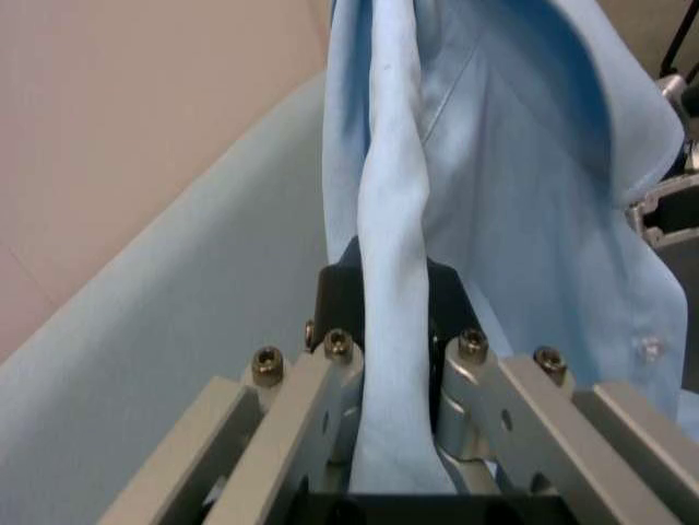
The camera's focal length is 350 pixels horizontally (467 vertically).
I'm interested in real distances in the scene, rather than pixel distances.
How far are the spot at pixel (140, 247) and the spot at pixel (275, 186) from each other? Answer in a sentence. Answer: From the spot at pixel (140, 247) to the spot at pixel (275, 186) it is 22.4 centimetres.
How long would a straight line from the spot at pixel (248, 303) to the spot at pixel (199, 137) be? Answer in a sentence. Answer: The 3D distance between the spot at pixel (248, 303) and the spot at pixel (199, 137) comes to 24.6 centimetres.
the depth at the spot at pixel (199, 137)? Answer in a sentence. Answer: In this image, the depth of the spot at pixel (199, 137) is roughly 61.8 centimetres.
Along the viewing direction, how far away is the spot at pixel (225, 51)? Answer in a sentence. Answer: Measured from the camera, the spot at pixel (225, 51) is 65.9 centimetres away.
Which one is more in the foreground, the spot at pixel (116, 283) or the spot at pixel (248, 303)? Answer in a sentence. Answer: Of the spot at pixel (116, 283) and the spot at pixel (248, 303), the camera is closer to the spot at pixel (116, 283).
Now find how far the spot at pixel (225, 51) is from the spot at pixel (54, 213). Answer in a sentence. Answer: The estimated distance from the spot at pixel (225, 51) to the spot at pixel (54, 213) is 35.6 centimetres.
i need the depth for the spot at pixel (54, 213)
Answer in a sentence. Answer: Looking through the camera, the spot at pixel (54, 213) is about 45.3 centimetres away.
